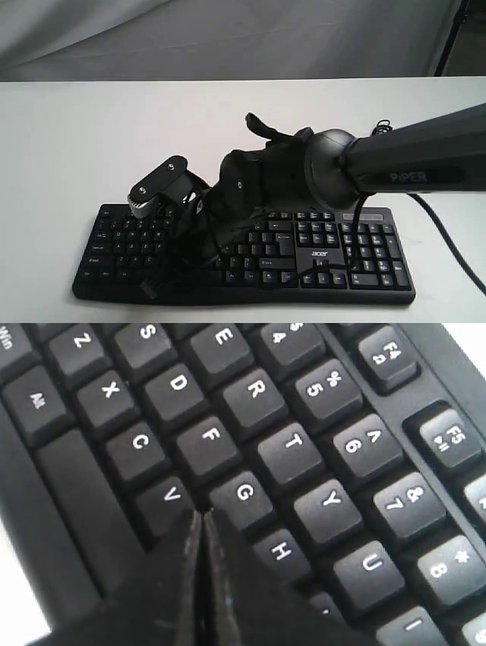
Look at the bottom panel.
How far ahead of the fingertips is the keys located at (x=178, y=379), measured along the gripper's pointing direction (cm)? Approx. 2.9 cm
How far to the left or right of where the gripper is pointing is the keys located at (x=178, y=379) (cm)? 0.6 cm to the left
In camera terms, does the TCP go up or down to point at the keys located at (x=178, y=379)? Up
